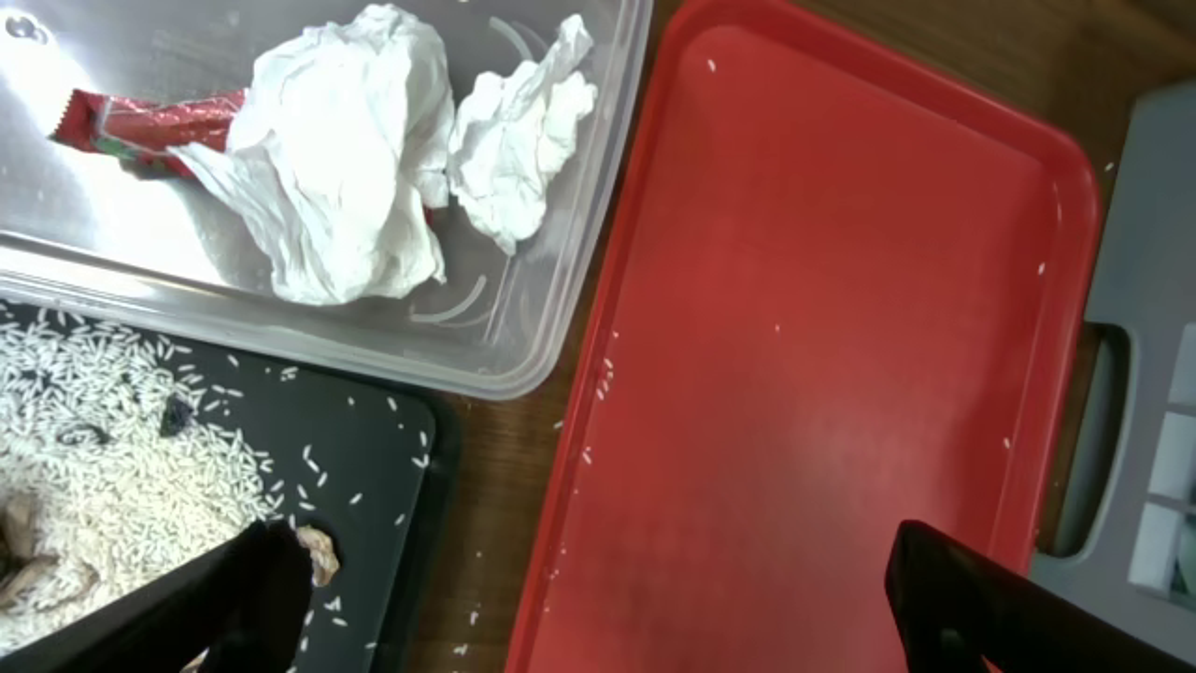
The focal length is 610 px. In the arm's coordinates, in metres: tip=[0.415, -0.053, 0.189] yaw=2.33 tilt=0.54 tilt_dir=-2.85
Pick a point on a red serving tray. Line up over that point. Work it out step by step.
Red serving tray: pixel (849, 262)
Spot straight below the gripper: (485, 416)
Error right in the image ≈ 0.199 m
Error up in the image ≈ 0.083 m
Image right, in the arm's axes = (cos(yaw), sin(yaw)) = (cos(2.33), sin(2.33)) = (-0.688, 0.725)
Image up, in the arm's axes = (-sin(yaw), cos(yaw)) = (-0.725, -0.688)
Move = error right × image right + error up × image up = 0.199 × (-0.688, 0.725) + 0.083 × (-0.725, -0.688) = (-0.197, 0.087) m
Target = tip + move = (0.415, -0.053) + (-0.197, 0.087) = (0.218, 0.034) m
Length of the move = √((-0.197)² + 0.087²) = 0.215 m
Lined up already (within 0.02 m)? 0.215 ≥ 0.02, so no
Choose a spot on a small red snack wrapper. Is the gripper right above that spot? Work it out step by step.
Small red snack wrapper: pixel (122, 128)
Spot straight below the gripper: (485, 416)
Error right in the image ≈ -0.139 m
Error up in the image ≈ 0.114 m
Image right, in the arm's axes = (cos(yaw), sin(yaw)) = (cos(2.33), sin(2.33)) = (-0.688, 0.725)
Image up, in the arm's axes = (-sin(yaw), cos(yaw)) = (-0.725, -0.688)
Move = error right × image right + error up × image up = -0.139 × (-0.688, 0.725) + 0.114 × (-0.725, -0.688) = (0.013, -0.179) m
Target = tip + move = (0.415, -0.053) + (0.013, -0.179) = (0.428, -0.232) m
Length of the move = √(0.013² + (-0.179)²) = 0.179 m
Lined up (within 0.02 m)? 0.179 ≥ 0.02, so no
